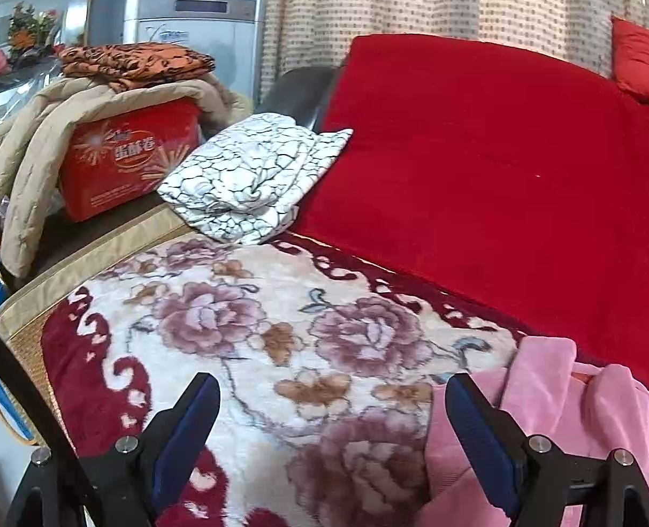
Which is the closer of the two, point (238, 203) or point (251, 147)? Use a full sentence. In this photo, of point (238, 203) and point (251, 147), the one closer to the camera is point (238, 203).
I'd like the distance from the camera to the floral blanket at (277, 337). Use a full sentence. From the lens, the floral blanket at (277, 337) is about 35.4 centimetres away.
What's the camera depth reading for point (600, 404)? Tell me briefly. In camera coordinates, point (600, 404) has a depth of 20.2 centimetres.
Tell me the distance between point (128, 92) and the floral blanket at (277, 337). Use a full sentence. The vector from point (128, 92) to the floral blanket at (277, 337) has a length of 44.8 centimetres.
Let me know how far beyond point (572, 501) point (128, 92) sits along the viewing direction. Use a full sentence. The distance from the camera to point (128, 92) minus the distance to point (572, 501) comes out to 35.9 centimetres.
